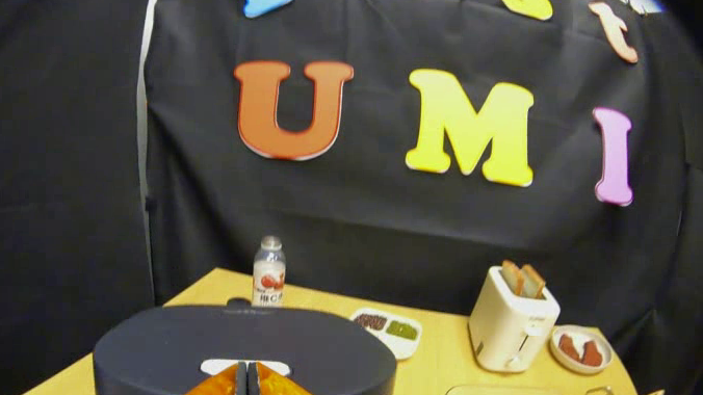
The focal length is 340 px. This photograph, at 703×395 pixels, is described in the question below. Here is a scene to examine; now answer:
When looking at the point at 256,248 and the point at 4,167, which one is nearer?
the point at 4,167

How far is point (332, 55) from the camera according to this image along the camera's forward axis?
776 millimetres

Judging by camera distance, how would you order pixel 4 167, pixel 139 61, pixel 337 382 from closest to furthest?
pixel 337 382 < pixel 4 167 < pixel 139 61

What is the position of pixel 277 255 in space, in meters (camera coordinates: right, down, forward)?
(-0.139, 0.124, 0.609)

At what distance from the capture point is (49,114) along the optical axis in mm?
532

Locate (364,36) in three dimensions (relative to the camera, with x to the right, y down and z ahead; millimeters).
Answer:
(61, -464, 764)

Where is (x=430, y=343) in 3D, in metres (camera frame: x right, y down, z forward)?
(0.178, 0.326, 0.611)

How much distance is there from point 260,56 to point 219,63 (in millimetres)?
115

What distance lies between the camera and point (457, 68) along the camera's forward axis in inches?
29.98

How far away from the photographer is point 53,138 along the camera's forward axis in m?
0.56

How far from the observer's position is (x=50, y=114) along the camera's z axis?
0.53 meters

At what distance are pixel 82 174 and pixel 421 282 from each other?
0.95m

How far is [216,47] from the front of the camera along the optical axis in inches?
30.69

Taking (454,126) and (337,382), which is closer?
(337,382)

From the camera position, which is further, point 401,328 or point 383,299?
point 383,299

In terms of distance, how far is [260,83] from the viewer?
79.5 cm

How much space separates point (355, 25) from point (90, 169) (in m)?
0.81

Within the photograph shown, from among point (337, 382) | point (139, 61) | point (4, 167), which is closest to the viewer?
point (337, 382)

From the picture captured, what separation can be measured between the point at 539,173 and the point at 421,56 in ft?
1.43

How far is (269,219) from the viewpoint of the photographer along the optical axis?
0.84 metres

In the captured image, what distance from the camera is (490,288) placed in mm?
623

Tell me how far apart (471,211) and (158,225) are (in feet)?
2.90

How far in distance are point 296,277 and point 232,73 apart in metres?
0.65
